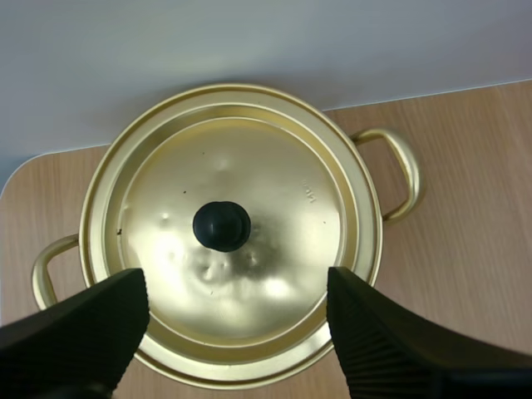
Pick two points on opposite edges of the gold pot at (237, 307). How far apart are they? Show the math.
Actual size: about 16.8 cm
Opposite edges: (151, 367), (300, 101)
Size in the image = sqrt((300 - 151)^2 + (367 - 101)^2) = 305 px
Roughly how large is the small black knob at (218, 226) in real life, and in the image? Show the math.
Actual size: about 2.9 cm
Opposite edges: (193, 226), (250, 226)
Size in the image = 250 - 193 = 57 px
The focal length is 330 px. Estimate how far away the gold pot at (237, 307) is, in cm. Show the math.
Depth = focal length * actual size / size in the image = 330 * 16.8 / 305 = 18.2 cm
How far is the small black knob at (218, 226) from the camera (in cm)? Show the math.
Depth = focal length * actual size / size in the image = 330 * 2.9 / 57 = 16.8 cm
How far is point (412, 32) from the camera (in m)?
0.168
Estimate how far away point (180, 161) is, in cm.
19.0
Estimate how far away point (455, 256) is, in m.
0.241
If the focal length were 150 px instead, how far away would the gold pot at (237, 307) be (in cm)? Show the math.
Depth = focal length * actual size / size in the image = 150 * 16.8 / 305 = 8.3 cm
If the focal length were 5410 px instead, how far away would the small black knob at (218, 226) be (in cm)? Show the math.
Depth = focal length * actual size / size in the image = 5410 * 2.9 / 57 = 275.2 cm
